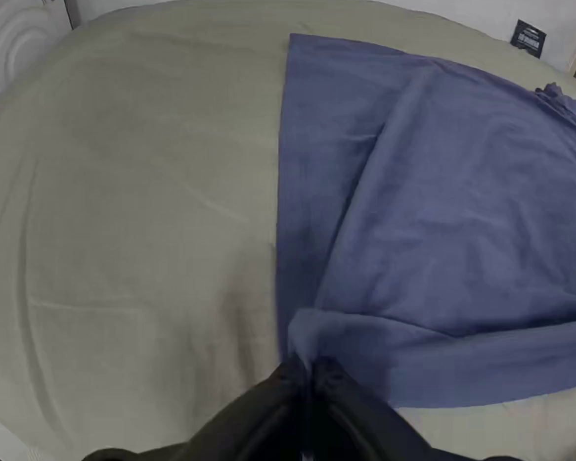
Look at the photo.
Of the two, the surface at [438, 222] and the surface at [535, 131], which is closest to the camera?

surface at [438, 222]

Which is closer to the camera if you compare the surface at [182, 276] and the surface at [338, 214]?

surface at [182, 276]

Distance of the surface at [508, 77] from the lens in cm?

38.5

How much distance separates the camera from the surface at [283, 37] in cm?

37.0

the depth at the surface at [522, 205] in cm?

19.5

